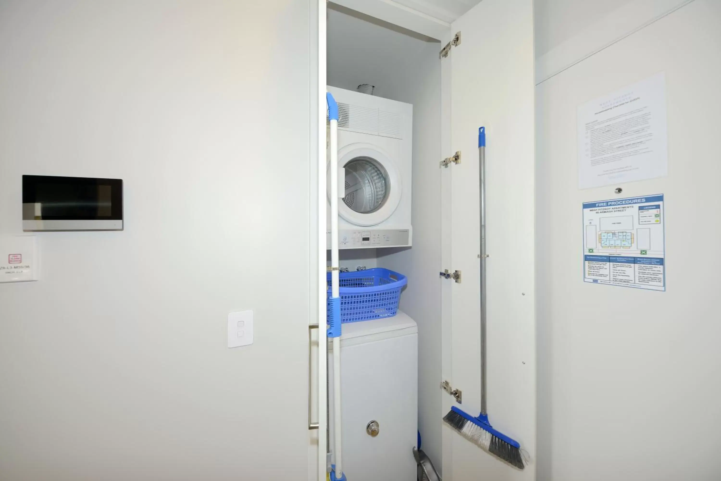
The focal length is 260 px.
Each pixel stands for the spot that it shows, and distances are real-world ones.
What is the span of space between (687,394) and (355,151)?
62.7 inches

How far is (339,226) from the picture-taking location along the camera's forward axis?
1519 millimetres

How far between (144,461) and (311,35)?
5.64ft

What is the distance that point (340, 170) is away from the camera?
1457mm

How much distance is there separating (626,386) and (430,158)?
1399mm

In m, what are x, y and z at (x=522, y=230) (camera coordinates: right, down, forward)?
(0.69, -0.04, 1.13)

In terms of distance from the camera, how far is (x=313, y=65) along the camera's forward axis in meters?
1.12

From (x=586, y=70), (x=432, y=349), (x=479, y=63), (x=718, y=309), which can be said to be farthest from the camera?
(x=432, y=349)

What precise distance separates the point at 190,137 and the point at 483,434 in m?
1.76

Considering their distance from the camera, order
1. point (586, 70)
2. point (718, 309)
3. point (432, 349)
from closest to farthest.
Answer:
point (718, 309) < point (586, 70) < point (432, 349)

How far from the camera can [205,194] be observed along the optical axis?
3.17 ft

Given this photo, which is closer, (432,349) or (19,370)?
(19,370)

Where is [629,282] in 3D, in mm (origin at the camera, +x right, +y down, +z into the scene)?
(922, 145, 904)

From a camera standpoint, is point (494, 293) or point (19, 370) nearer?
point (19, 370)

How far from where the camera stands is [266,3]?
1.04 metres

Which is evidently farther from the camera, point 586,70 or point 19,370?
point 586,70

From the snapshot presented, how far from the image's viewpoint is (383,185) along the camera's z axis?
69.4 inches

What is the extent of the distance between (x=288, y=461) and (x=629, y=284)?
1.43 metres

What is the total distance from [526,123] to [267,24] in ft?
3.71

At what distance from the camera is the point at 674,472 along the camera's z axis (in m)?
0.80

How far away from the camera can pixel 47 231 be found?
0.78m

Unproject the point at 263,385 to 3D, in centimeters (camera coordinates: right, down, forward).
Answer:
(-38, 57, 104)

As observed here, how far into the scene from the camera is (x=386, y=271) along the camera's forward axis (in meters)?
1.96
